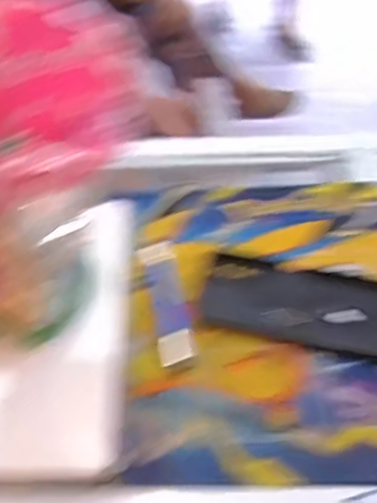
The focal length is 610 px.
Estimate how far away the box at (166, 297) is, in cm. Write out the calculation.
Opposite edges: (153, 243), (181, 366)
True size ≈ 10.5 cm
Apparent size = √((181 − 153)² + (366 − 243)²) = 126 px
Depth = focal length × true size ÷ apparent size = 610 × 10.5 ÷ 126 = 50.8 cm
